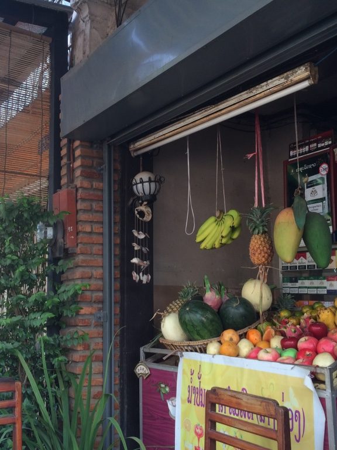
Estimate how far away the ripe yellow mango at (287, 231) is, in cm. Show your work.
Endpoints: (287, 207), (287, 263)
Actual span ≈ 31.3 cm
Apparent span = 263 − 207 = 56 px
Focal length ≈ 470 px
Distance from the camera = focal length × actual span ÷ apparent span = 470 × 31.3 ÷ 56 = 262.7 cm
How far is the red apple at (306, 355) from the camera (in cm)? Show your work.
Endpoints: (297, 352), (316, 354)
Actual span ≈ 10.0 cm
Apparent span = √((316 − 297)² + (354 − 352)²) = 19 px
Distance from the camera = focal length × actual span ÷ apparent span = 470 × 10.0 ÷ 19 = 247.4 cm
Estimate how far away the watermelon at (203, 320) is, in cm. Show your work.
Endpoints: (178, 320), (220, 320)
Actual span ≈ 26.8 cm
Apparent span = 220 − 178 = 42 px
Distance from the camera = focal length × actual span ÷ apparent span = 470 × 26.8 ÷ 42 = 299.9 cm
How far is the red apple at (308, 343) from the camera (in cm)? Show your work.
Endpoints: (297, 343), (317, 343)
Actual span ≈ 10.9 cm
Apparent span = 317 − 297 = 20 px
Distance from the camera = focal length × actual span ÷ apparent span = 470 × 10.9 ÷ 20 = 256.1 cm
